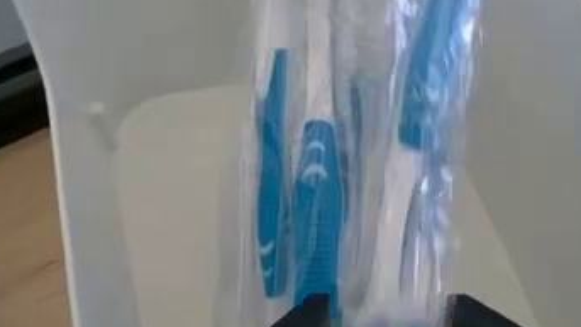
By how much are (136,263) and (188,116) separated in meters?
0.060

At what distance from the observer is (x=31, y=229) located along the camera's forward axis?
0.183 metres

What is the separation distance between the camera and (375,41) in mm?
105

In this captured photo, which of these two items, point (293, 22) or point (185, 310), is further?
point (185, 310)

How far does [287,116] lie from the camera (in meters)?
0.110

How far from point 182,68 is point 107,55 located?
0.088 feet

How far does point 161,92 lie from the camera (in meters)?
0.211

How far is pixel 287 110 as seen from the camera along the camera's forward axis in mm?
111

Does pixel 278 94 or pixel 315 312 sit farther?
pixel 278 94

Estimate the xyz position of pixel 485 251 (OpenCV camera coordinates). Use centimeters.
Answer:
(6.7, 3.0, 18.3)

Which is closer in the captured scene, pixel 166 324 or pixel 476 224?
pixel 166 324

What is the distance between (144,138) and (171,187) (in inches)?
0.90

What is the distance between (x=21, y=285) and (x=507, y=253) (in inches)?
6.22

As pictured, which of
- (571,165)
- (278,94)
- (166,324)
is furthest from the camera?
(166,324)

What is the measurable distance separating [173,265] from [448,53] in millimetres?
113

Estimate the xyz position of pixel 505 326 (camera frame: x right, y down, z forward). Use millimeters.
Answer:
(35, 26, 84)

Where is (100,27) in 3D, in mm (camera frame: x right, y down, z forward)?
(-60, -43, 186)

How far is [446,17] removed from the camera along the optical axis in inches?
4.01

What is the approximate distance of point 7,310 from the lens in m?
0.168

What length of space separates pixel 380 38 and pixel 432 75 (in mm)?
13

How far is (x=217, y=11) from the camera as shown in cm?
20.0

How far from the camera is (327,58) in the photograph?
4.24 inches

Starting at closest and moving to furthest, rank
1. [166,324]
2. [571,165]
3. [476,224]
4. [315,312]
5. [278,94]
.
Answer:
[315,312] → [278,94] → [571,165] → [166,324] → [476,224]
